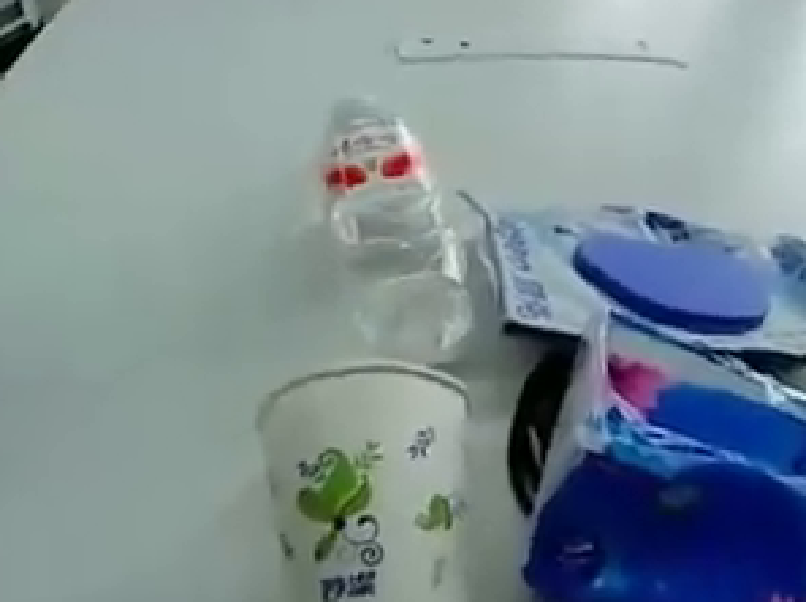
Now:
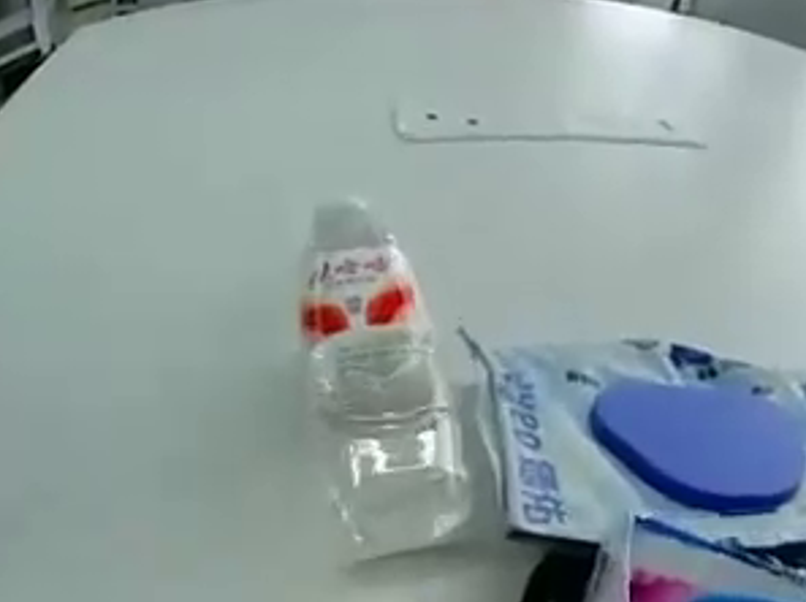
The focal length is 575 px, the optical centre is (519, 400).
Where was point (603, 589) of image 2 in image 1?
[585, 365]
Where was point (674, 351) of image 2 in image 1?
[649, 216]
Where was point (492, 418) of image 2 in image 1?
[489, 250]
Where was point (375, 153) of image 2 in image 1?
[379, 71]
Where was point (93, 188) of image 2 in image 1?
[119, 116]
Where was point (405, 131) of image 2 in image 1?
[402, 53]
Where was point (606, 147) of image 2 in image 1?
[589, 63]
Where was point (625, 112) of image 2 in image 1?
[607, 34]
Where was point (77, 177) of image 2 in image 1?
[102, 110]
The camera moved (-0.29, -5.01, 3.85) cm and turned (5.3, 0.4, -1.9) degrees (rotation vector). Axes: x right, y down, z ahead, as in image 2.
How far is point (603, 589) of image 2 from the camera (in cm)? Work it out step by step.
In image 1: (585, 365)
Lens distortion: too large to triangulate
Depth by eye ≈ 16.1 cm
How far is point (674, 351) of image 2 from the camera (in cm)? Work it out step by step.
In image 1: (649, 216)
Lens distortion: too large to triangulate
Depth by eye ≈ 29.2 cm
